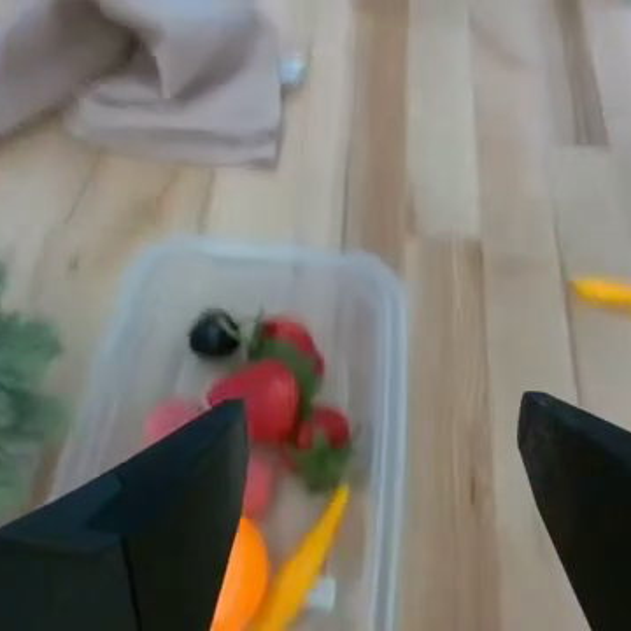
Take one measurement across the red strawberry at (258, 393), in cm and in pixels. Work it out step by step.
True size: about 3.2 cm
Edges: (233, 373), (295, 423)
Size in pixels = sqrt((295 - 233)^2 + (423 - 373)^2) = 80 px
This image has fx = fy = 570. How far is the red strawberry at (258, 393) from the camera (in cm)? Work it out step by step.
Distance = focal length * true size / size in pixels = 570 * 3.2 / 80 = 22.8 cm
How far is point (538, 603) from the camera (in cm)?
24.0
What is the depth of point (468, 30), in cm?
40.9
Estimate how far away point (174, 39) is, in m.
0.317
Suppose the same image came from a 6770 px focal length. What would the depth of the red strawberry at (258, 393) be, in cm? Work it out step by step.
Distance = focal length * true size / size in pixels = 6770 * 3.2 / 80 = 270.8 cm
